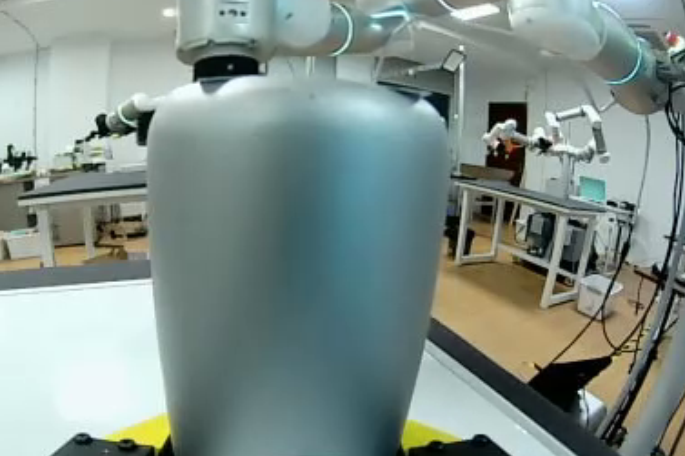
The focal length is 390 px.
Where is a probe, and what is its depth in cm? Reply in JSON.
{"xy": [287, 309], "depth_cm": 6.1}
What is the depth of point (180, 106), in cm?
5.8
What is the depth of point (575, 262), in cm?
274.1
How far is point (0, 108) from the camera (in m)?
3.82
